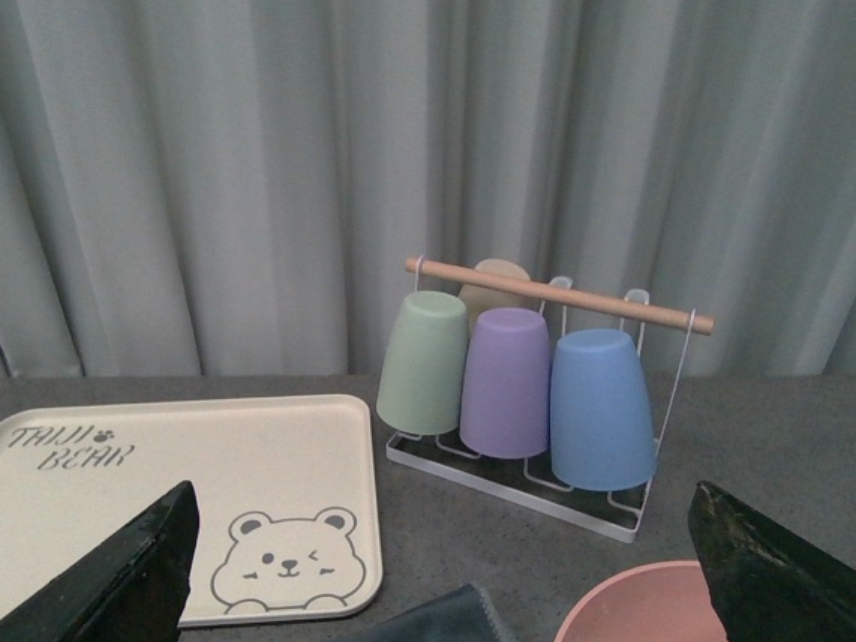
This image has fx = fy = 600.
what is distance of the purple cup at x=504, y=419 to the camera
45.8 cm.

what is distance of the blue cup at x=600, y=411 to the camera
41.9 cm.

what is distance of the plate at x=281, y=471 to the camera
54.8 cm.

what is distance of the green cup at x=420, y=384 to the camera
48.5 cm.

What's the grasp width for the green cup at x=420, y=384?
6.6 cm.

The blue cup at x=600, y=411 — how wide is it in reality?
6.8 cm.

